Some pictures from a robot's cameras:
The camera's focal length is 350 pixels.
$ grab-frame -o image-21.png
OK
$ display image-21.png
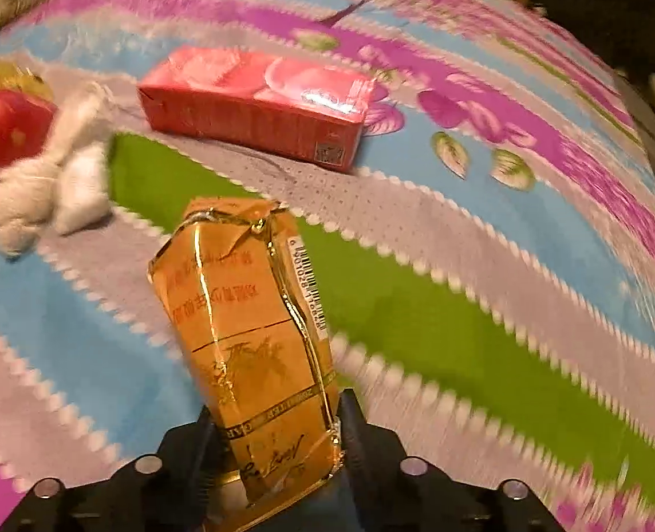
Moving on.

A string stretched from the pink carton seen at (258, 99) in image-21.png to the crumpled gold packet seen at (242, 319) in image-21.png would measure 4.5 inches.
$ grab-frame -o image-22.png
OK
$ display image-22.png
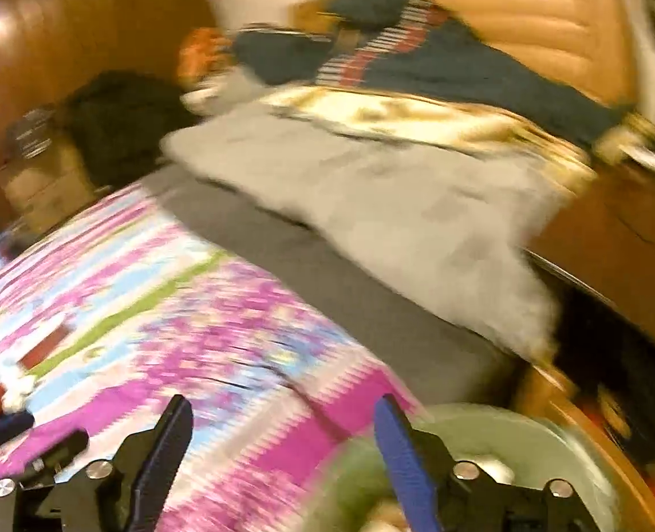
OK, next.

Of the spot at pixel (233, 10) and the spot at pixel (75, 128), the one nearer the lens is the spot at pixel (75, 128).
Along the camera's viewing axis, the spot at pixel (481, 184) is 18.0 inches out.
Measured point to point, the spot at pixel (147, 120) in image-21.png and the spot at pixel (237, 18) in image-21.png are 6.7 inches apart.
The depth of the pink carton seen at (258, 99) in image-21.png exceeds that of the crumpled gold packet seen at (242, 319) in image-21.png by 2.5 inches.
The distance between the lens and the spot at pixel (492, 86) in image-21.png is 10.3 inches.
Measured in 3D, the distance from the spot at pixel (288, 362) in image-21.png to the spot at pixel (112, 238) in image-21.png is 4.1 inches.
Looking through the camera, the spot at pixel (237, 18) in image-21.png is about 10.5 inches away.
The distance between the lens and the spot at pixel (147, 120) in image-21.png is 7.2 inches.
